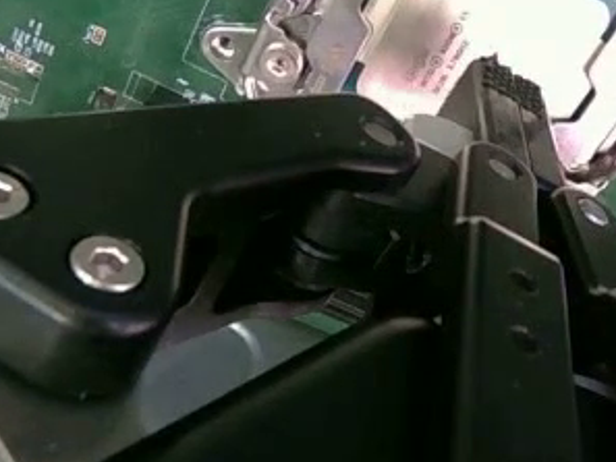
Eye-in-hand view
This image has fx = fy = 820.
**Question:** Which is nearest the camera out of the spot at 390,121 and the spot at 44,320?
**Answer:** the spot at 44,320

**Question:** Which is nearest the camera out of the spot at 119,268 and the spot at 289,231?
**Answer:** the spot at 119,268

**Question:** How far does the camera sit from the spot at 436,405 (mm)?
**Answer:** approx. 77 millimetres

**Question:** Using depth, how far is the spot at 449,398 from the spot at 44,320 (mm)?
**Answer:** approx. 36 millimetres

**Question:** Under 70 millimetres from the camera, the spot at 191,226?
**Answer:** no

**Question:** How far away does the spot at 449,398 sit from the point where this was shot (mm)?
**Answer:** approx. 75 millimetres

